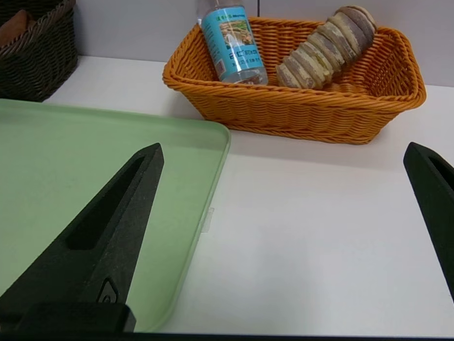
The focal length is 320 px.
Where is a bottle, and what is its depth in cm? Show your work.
Location: (223, 19)
Opposite edges: (207, 45), (251, 30)
Size in pixels = √((251 − 207)² + (45 − 30)²) = 46 px
Physical size ≈ 6.1 cm
Depth = focal length × physical size ÷ size in pixels = 320 × 6.1 ÷ 46 = 42.4 cm
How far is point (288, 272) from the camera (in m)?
0.29
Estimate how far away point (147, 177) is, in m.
0.11
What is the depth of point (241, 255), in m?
0.30
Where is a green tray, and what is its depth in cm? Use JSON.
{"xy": [32, 154], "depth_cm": 39.6}
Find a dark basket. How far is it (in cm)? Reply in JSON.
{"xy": [19, 71], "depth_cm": 41.7}
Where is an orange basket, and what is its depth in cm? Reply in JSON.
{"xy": [340, 114], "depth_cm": 35.0}
